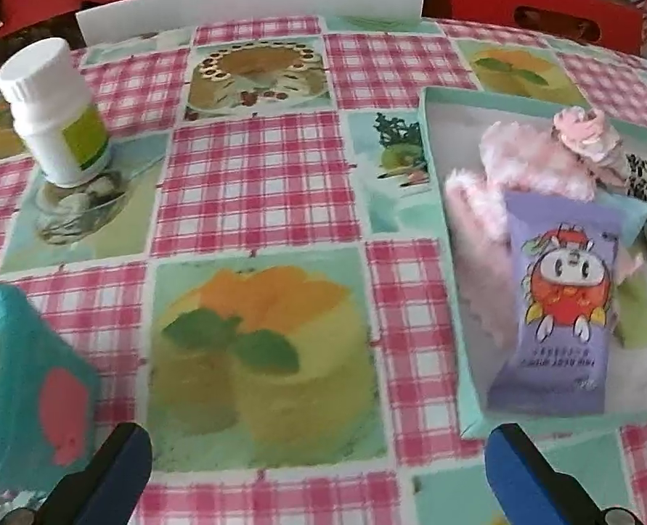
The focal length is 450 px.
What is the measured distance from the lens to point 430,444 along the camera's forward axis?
18.7 centimetres

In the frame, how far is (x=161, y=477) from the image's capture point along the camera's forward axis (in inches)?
7.01

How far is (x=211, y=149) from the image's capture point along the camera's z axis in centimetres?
29.9

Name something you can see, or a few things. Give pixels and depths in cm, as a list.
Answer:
- white bottle (55, 113): 23.1 cm

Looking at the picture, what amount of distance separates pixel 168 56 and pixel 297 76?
0.429 ft

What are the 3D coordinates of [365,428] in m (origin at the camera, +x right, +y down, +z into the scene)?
(0.019, 0.075, 0.192)

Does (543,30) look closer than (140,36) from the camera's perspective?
No

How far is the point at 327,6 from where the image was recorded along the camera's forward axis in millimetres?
446

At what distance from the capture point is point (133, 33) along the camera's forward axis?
443mm

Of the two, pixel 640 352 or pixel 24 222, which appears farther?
pixel 24 222

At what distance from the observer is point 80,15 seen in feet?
1.35

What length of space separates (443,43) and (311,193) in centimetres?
23.9

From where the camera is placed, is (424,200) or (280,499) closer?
(280,499)

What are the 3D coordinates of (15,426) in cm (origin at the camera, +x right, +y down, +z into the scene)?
(-10.7, 5.4, 12.0)

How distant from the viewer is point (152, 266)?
0.24 m

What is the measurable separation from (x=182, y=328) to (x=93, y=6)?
1.472 feet

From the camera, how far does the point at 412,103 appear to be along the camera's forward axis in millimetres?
326

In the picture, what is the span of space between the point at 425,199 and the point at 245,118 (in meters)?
0.15
